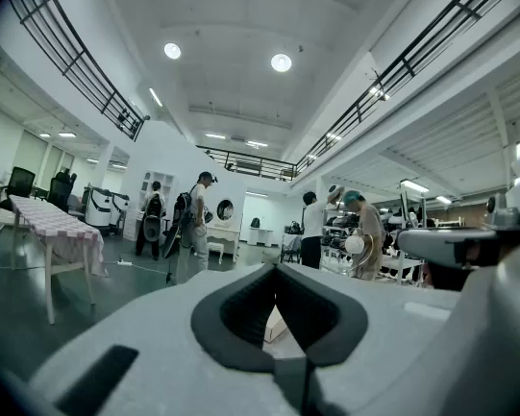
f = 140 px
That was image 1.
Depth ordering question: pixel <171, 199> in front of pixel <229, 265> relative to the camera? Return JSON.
{"answer": false}
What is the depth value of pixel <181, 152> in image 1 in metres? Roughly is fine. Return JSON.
{"answer_m": 3.7}
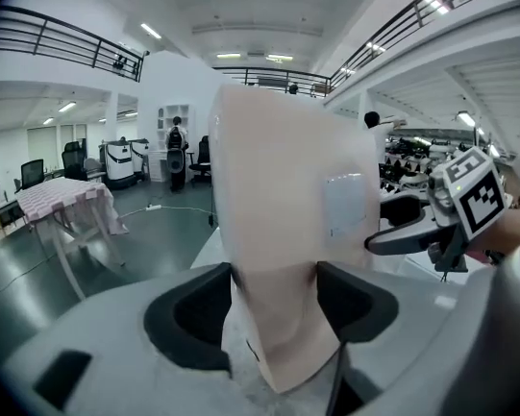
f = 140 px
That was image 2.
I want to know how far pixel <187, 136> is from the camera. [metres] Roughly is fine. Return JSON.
{"answer_m": 3.0}
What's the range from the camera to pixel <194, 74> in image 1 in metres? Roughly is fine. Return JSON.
{"answer_m": 3.9}
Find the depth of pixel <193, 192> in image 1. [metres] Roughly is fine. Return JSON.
{"answer_m": 1.9}
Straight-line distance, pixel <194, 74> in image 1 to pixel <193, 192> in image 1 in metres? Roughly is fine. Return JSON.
{"answer_m": 5.4}
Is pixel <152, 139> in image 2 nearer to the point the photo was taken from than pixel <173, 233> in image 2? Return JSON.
{"answer": false}
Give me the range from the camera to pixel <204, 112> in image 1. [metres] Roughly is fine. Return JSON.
{"answer_m": 6.1}
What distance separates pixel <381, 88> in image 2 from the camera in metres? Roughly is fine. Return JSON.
{"answer_m": 1.6}
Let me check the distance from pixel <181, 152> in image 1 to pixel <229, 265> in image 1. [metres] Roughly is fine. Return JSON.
{"answer_m": 3.3}
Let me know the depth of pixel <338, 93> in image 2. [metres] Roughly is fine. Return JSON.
{"answer_m": 2.7}
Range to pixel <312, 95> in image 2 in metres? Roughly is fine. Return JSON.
{"answer_m": 3.9}
